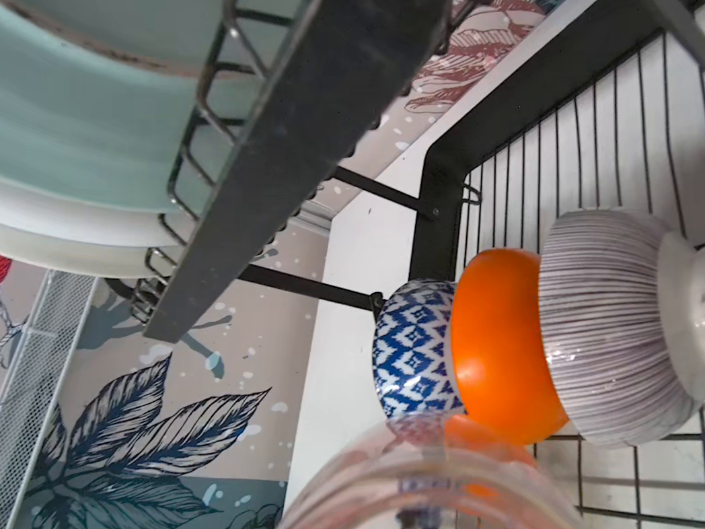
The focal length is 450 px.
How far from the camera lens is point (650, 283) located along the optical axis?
0.524ft

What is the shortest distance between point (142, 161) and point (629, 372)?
0.591ft

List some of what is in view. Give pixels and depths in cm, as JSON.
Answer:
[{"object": "white ribbed bowl", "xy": [615, 330], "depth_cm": 15.9}]

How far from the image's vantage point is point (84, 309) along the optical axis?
0.695 meters

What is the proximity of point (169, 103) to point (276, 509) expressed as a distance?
753 millimetres

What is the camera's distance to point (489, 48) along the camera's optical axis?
0.526 meters

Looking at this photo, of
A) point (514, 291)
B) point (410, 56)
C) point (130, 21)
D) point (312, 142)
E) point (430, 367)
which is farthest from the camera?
point (430, 367)

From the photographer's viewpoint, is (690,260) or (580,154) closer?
(690,260)

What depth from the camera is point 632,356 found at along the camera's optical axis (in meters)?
0.157

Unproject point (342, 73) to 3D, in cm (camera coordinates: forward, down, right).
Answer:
(7.3, -2.7, -0.1)

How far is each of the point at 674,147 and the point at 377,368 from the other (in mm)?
222

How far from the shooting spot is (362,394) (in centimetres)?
56.6

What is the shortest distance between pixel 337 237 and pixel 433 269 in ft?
1.455

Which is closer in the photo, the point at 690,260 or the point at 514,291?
the point at 690,260

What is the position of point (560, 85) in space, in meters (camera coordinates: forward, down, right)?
(0.330, -0.127, 0.159)

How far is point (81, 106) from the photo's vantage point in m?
0.140

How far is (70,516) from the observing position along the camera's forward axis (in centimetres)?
66.3

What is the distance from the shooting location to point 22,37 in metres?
0.133
